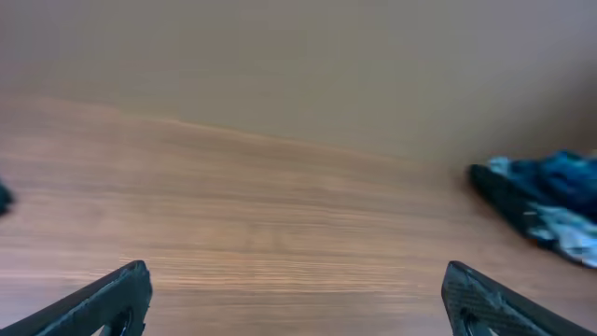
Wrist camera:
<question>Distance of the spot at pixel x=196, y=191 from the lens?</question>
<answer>405 mm.</answer>
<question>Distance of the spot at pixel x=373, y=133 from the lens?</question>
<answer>683 mm.</answer>
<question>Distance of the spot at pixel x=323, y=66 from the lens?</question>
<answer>575 mm.</answer>
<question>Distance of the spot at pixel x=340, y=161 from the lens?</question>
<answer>625 mm.</answer>
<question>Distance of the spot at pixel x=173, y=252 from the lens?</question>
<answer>310 mm.</answer>
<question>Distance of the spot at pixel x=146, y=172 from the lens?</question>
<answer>411 mm.</answer>
